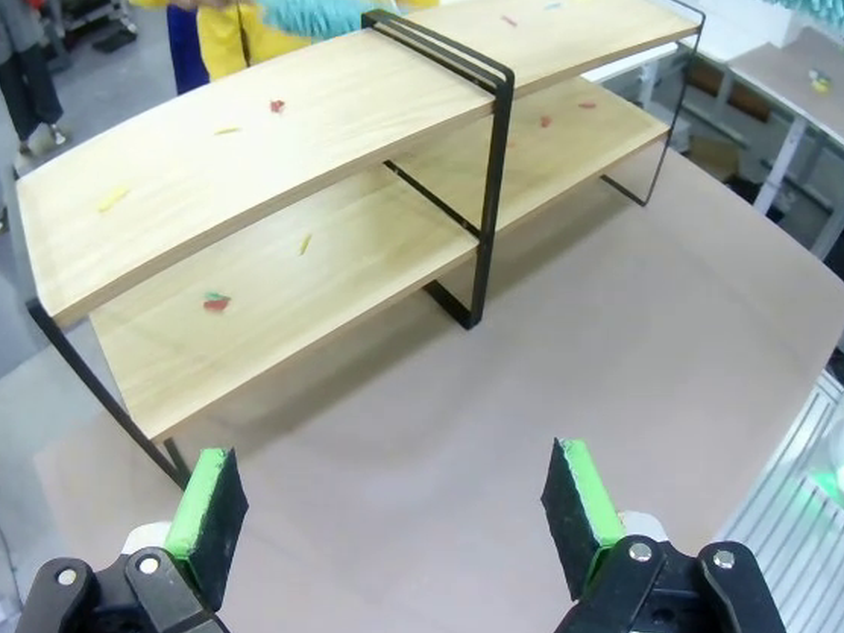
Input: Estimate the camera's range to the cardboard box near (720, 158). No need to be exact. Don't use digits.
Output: One hundred eighty-four centimetres.
